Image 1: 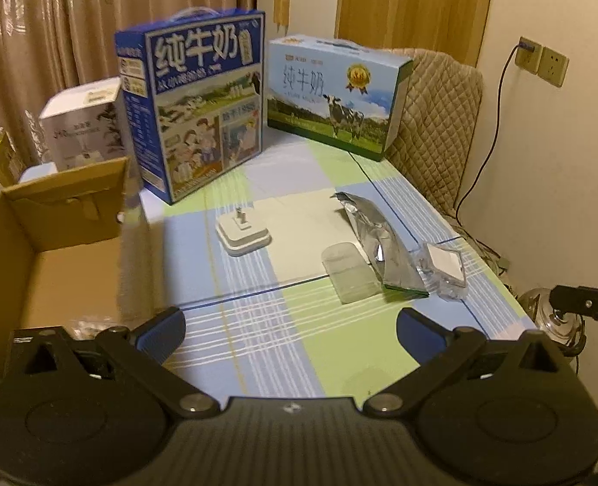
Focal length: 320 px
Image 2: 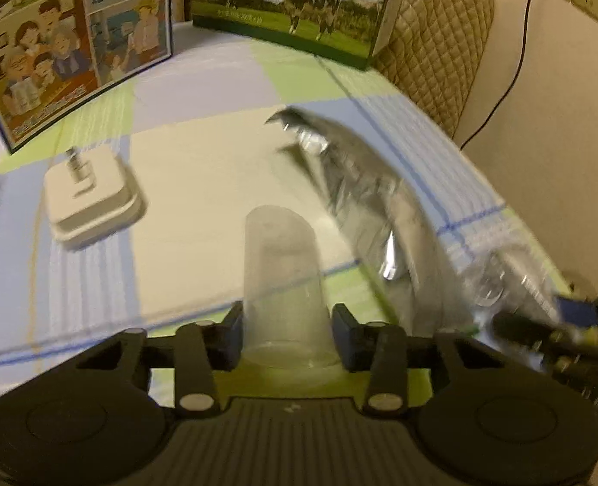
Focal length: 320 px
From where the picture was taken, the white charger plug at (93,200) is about 16.5 centimeters away.
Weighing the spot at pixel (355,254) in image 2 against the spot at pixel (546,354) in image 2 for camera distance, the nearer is the spot at pixel (546,354) in image 2.
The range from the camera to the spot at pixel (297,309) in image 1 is 38.1 centimeters.
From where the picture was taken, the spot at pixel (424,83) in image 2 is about 61.4 centimeters away.
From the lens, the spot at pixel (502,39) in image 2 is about 54.0 centimeters away.
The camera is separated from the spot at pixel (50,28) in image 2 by 16.7 centimeters.
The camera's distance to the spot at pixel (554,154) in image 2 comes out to 54.2 centimeters.
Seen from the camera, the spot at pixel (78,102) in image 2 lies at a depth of 24.8 centimeters.
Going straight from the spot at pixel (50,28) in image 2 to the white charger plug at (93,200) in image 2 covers 18.5 centimeters.
